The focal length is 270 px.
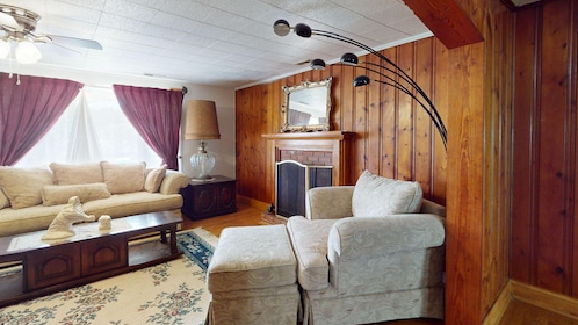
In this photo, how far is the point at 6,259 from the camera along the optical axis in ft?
6.88

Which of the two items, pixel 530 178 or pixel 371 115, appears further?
pixel 371 115

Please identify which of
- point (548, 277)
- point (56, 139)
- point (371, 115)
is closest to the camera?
point (548, 277)

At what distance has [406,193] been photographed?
1.87 meters

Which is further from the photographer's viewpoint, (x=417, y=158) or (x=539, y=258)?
(x=417, y=158)

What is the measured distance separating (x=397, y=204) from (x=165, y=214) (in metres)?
2.48

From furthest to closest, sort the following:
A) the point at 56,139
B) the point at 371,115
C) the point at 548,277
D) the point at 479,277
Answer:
the point at 56,139
the point at 371,115
the point at 548,277
the point at 479,277

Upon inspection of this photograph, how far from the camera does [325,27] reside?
2.23m

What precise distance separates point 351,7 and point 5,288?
3.46 metres

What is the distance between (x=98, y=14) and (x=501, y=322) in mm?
3604

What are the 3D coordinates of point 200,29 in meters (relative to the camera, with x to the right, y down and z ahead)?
(-0.76, -1.16, 2.32)

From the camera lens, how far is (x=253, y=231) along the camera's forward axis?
2115 millimetres

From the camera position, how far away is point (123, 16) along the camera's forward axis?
2.11 m

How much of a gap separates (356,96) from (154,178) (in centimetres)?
286

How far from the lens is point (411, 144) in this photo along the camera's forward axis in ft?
8.19

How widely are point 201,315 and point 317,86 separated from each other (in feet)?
8.77

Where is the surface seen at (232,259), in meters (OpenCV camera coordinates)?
(-0.33, 0.58, 1.68)

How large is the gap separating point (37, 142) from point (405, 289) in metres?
4.51

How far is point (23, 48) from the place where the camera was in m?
2.04

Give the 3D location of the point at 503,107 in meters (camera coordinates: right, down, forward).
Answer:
(1.46, -0.38, 1.74)

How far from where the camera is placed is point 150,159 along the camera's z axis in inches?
176

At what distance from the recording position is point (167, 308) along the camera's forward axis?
2.05m

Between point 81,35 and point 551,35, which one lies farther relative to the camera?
point 81,35
